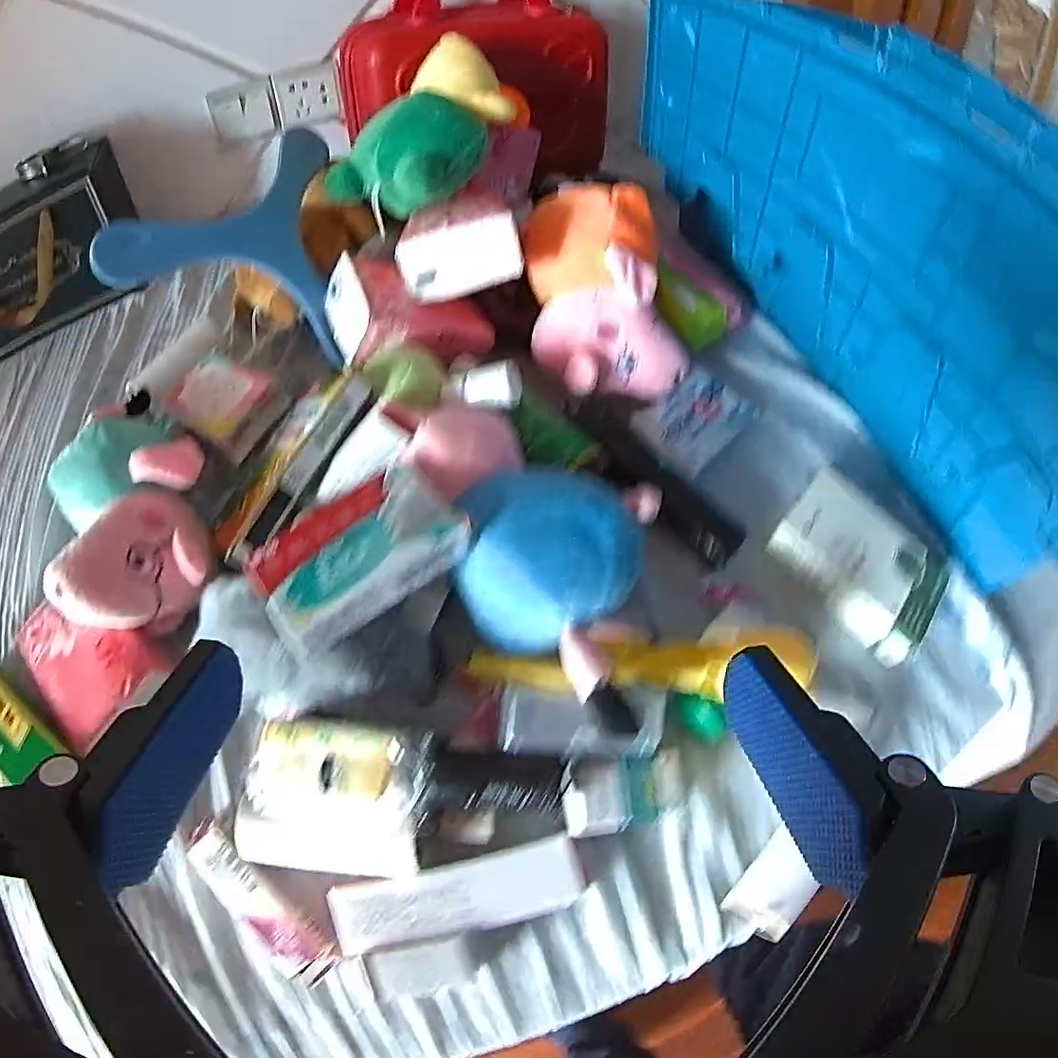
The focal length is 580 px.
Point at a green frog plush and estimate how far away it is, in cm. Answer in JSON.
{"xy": [419, 152], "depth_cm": 40.7}
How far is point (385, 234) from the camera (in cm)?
48.0
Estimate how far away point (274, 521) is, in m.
0.34
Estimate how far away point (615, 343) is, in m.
0.42
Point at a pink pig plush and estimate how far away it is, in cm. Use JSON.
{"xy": [609, 340], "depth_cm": 42.3}
